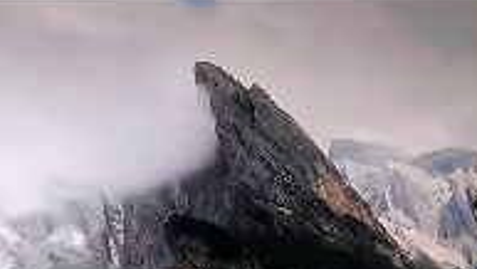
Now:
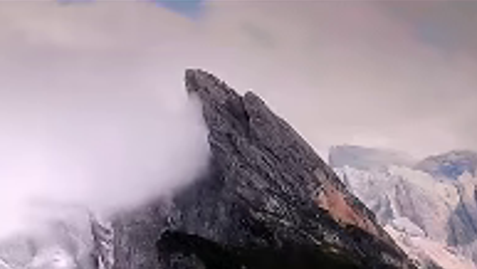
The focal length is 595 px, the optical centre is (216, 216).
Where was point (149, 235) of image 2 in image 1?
[157, 218]
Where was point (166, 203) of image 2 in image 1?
[174, 188]
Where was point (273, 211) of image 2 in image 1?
[273, 198]
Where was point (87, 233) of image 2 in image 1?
[100, 213]
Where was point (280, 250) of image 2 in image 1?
[280, 236]
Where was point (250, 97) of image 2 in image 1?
[256, 90]
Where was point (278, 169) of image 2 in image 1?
[280, 159]
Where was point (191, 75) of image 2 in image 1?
[200, 67]
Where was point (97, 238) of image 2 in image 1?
[109, 218]
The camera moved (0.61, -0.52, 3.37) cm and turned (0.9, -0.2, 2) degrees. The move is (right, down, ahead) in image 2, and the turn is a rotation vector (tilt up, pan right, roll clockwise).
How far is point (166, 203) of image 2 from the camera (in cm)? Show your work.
Same point in image 1: (174, 188)
Lens distortion: small
Corrected for the turn = (174, 188) rotated by (-0.9, 0.2, -2) degrees = (175, 199)
Parallax in x = 175 - 166 = 9 px, too small to triangulate
Depth by eye ~ 53.7 cm
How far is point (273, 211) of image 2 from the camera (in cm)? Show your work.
Same point in image 1: (273, 198)
Lens distortion: small
Corrected for the turn = (273, 198) rotated by (-0.9, 0.2, -2) degrees = (275, 205)
Parallax in y = 205 - 211 = -6 px, too small to triangulate
Depth by eye ~ 56.2 cm
